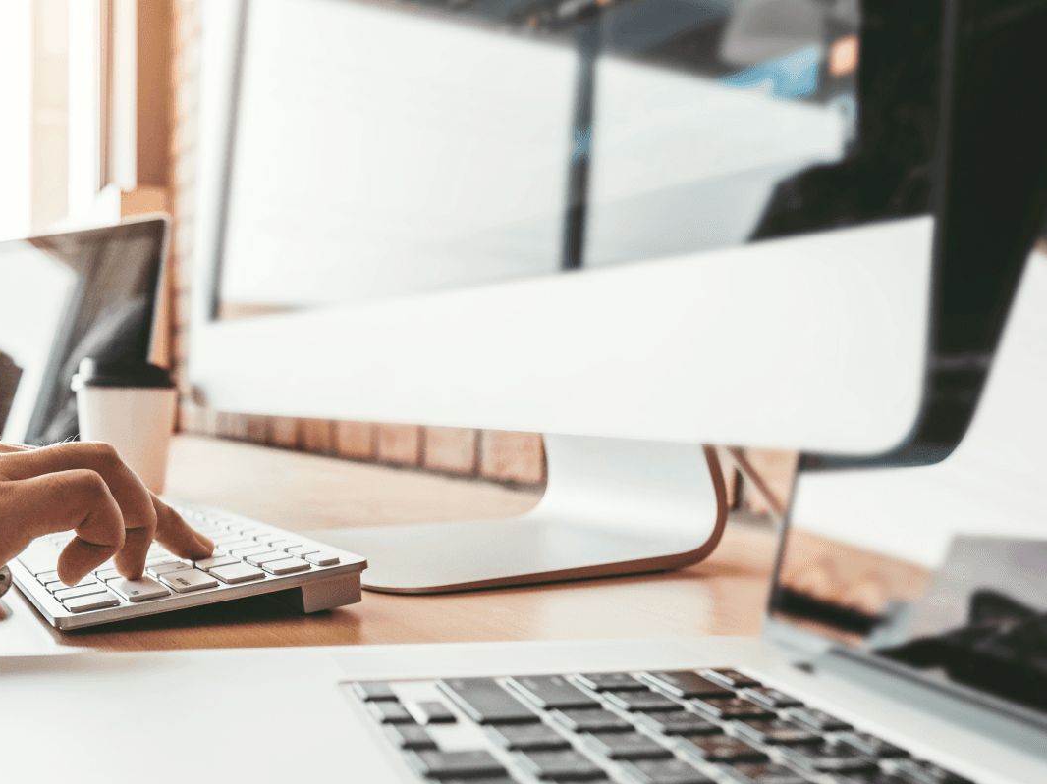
Query: What is the depth value of the cup lid? Give it in centimeters. Roughly is fine. Leave out the unit.
Result: 70
Query: What is the longest dimension of the white takeaway coffee cup? Give it in centimeters. Roughly is fine. Leave out the unit.
Result: 11
Query: Give me the depth of the white takeaway coffee cup. Give it in centimeters. Roughly is fine. Leave out the unit.
Result: 70
Query: How long is the cup lid? Give it in centimeters. Roughly is fine. Leave out the unit.
Result: 7
Query: how wide the white takeaway coffee cup is? Give it in centimeters. Roughly is fine. Leave out the unit.
Result: 8
Query: What is the direct line distance between the cup lid at <120, 376> and the white takeaway coffee cup at <128, 413>? Give it in centimeters. Roughly is fine. Leave out the unit.
Result: 3
